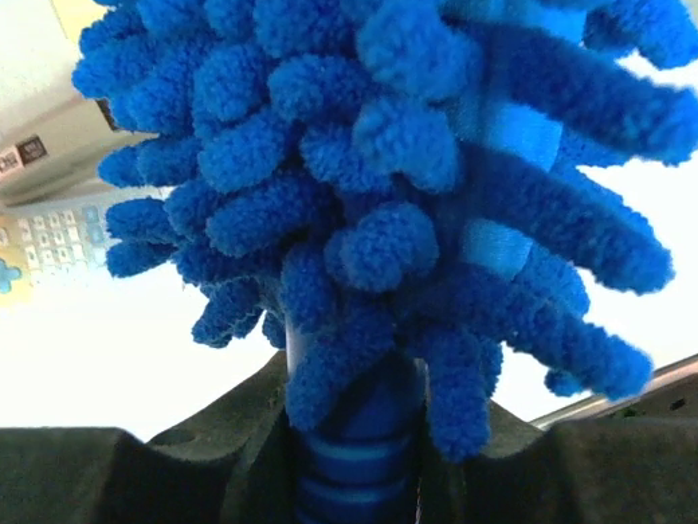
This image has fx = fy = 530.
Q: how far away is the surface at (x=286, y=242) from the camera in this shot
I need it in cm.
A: Maybe 8cm.
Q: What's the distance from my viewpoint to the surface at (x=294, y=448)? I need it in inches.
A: Roughly 4in from the viewpoint.
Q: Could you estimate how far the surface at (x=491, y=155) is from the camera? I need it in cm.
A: Looks like 6cm.
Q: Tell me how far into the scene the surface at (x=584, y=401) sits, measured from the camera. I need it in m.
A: Looks like 0.43m.
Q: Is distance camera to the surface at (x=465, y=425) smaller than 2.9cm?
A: No.
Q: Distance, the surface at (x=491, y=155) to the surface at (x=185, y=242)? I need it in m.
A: About 0.05m, straight-line.
